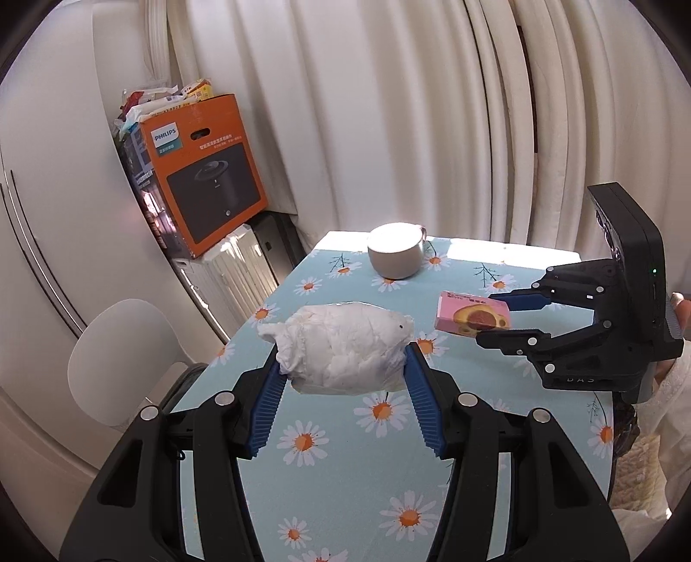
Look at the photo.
| pixel (239, 100) camera distance | 87 centimeters |
| viewer distance to the white crumpled wad at pixel (341, 350) | 10 centimeters |
| est. distance the white crumpled wad at pixel (341, 350) to pixel (410, 233) | 38 centimeters |
| closer to viewer pixel (156, 354) vs pixel (145, 203) | Pixel (156, 354) |
| closer to viewer pixel (493, 212) vs pixel (417, 397) | Pixel (417, 397) |
| camera proximity pixel (261, 480) vs pixel (410, 233) | Pixel (261, 480) |
| pixel (145, 203) to pixel (261, 480) dist | 102 centimeters |
